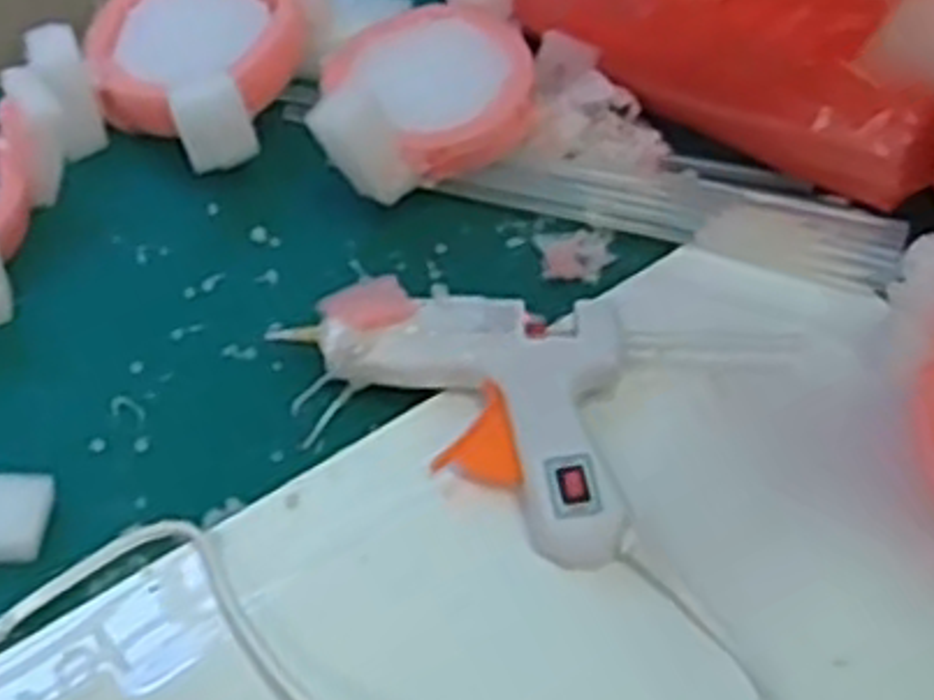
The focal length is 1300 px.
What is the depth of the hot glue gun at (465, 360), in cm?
50.7
